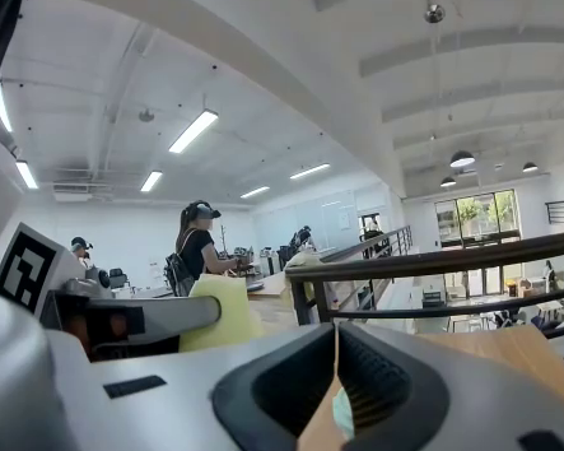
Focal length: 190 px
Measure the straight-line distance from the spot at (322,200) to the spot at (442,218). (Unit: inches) 156.1 inches.
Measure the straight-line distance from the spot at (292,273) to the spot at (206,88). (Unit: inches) 128.4 inches.
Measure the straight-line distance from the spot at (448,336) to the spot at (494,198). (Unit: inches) 266.4 inches.
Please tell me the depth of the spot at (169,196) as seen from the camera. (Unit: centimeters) 542.9 centimeters.
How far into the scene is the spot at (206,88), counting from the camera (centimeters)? 275.4 centimeters.
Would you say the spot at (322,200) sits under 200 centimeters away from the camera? No.
